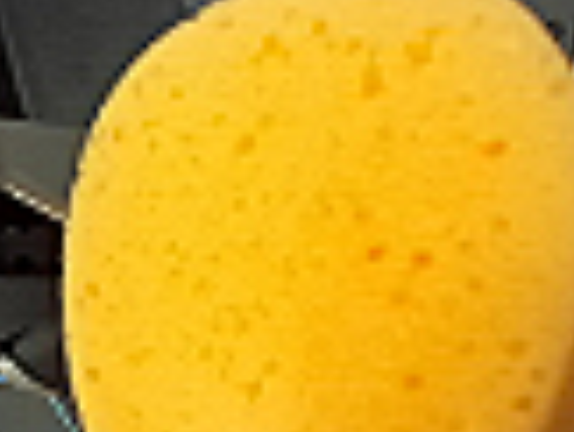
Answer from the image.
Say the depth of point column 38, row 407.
Around 49.3 centimeters.
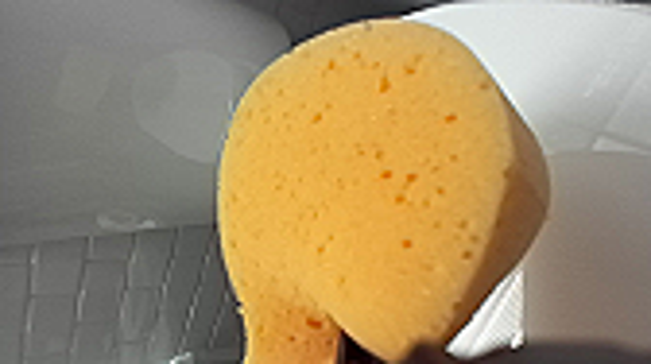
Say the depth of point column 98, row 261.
Around 65.7 centimeters.
